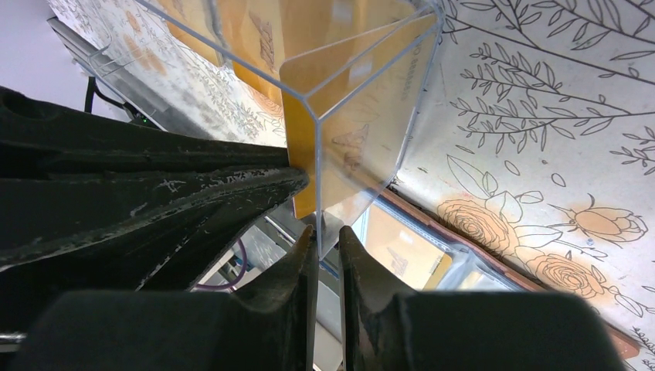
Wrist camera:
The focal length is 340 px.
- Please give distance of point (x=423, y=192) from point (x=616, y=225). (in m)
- Around 0.078 meters, point to point.
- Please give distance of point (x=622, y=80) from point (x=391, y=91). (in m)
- Around 0.064 meters, point to point.
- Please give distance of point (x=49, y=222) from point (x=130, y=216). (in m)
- Around 0.015 meters, point to point.
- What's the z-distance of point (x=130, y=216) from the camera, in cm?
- It's roughly 7.8 centimeters from the lens.
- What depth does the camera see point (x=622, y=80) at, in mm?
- Estimated at 85 millimeters.
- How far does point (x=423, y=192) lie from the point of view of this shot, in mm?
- Roughly 172 millimeters from the viewpoint.
